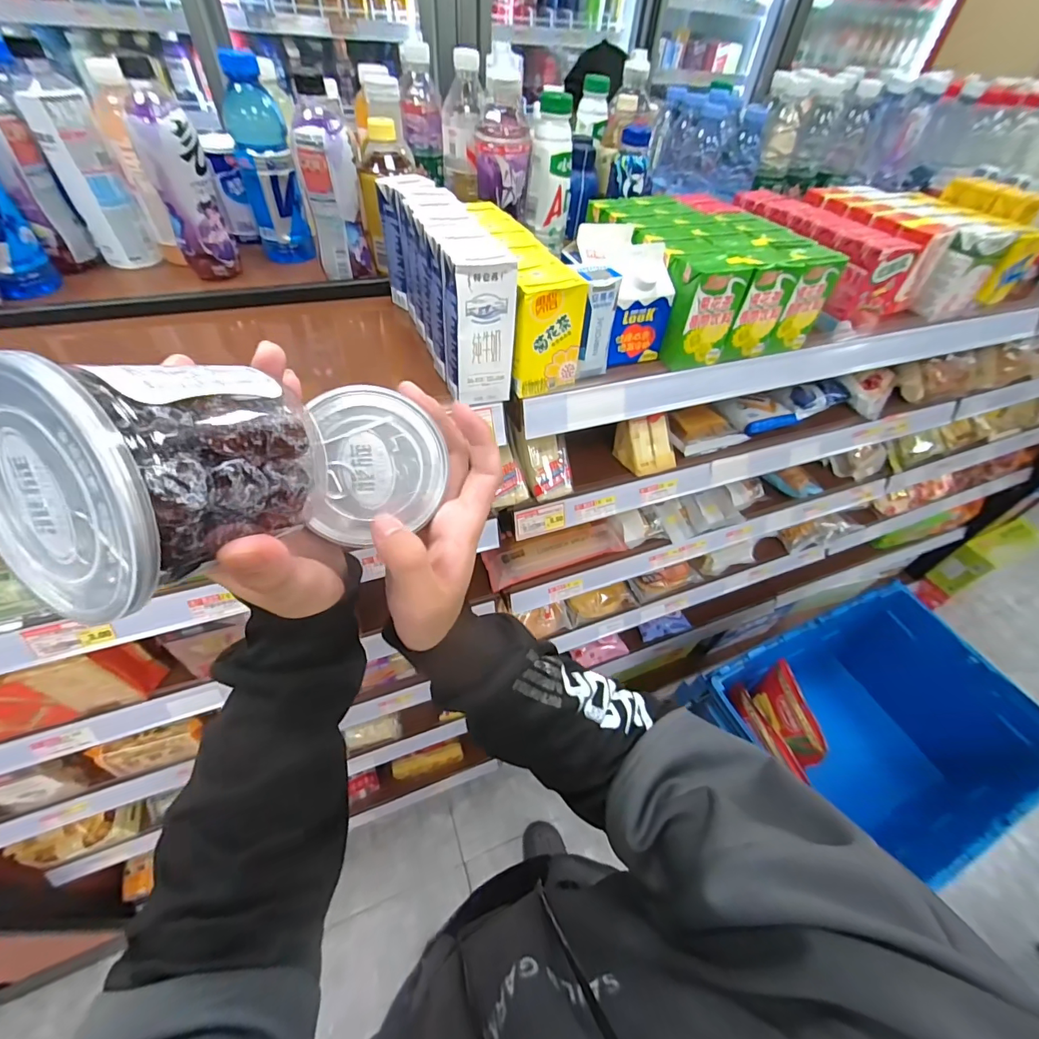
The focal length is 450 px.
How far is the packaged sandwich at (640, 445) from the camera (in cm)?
64.1
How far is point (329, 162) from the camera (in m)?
0.497
